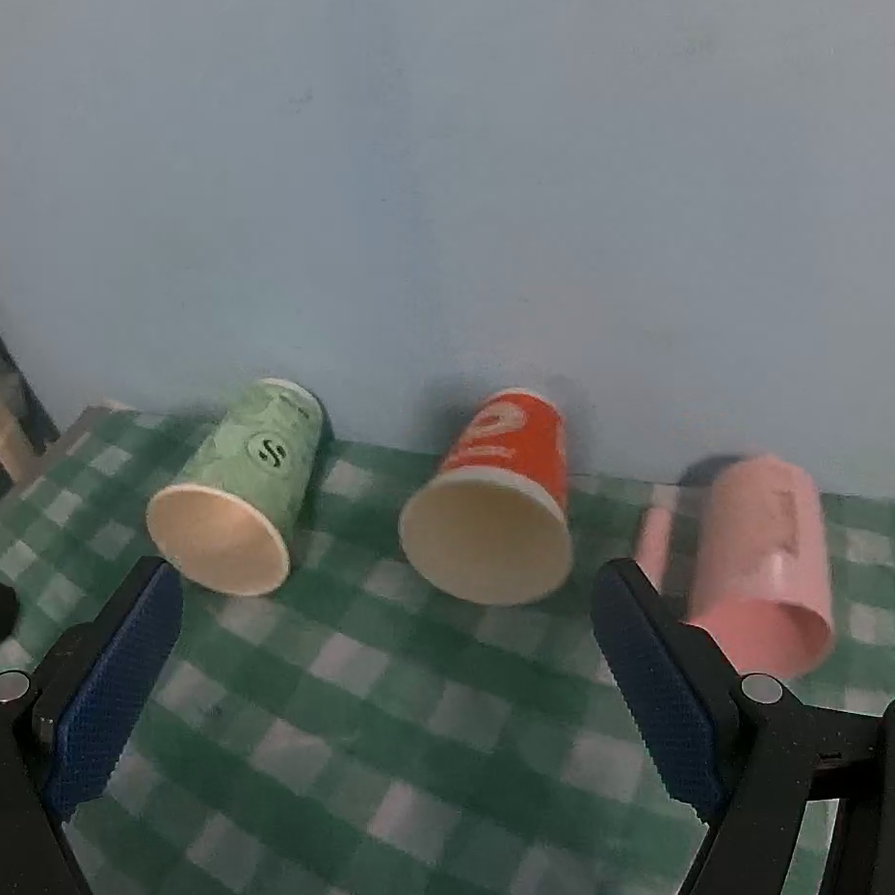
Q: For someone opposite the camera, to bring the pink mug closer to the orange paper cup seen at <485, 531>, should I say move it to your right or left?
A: Right.
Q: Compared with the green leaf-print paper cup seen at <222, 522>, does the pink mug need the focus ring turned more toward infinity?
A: No.
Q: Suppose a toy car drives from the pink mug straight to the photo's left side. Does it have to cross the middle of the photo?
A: Yes.
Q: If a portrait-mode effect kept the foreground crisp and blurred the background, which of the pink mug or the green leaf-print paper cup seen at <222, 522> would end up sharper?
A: The pink mug.
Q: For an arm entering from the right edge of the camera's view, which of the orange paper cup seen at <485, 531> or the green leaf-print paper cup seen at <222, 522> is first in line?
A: The orange paper cup.
